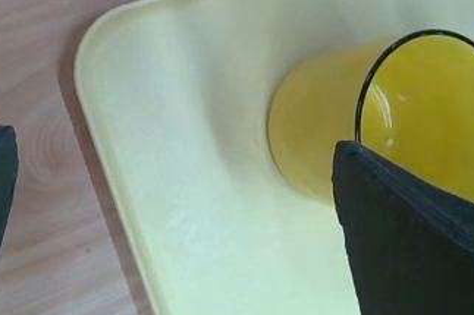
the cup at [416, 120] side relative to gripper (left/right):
right
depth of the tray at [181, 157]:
293 millimeters
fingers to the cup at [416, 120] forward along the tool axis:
97 millimeters
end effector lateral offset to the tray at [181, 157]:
right by 2 millimeters
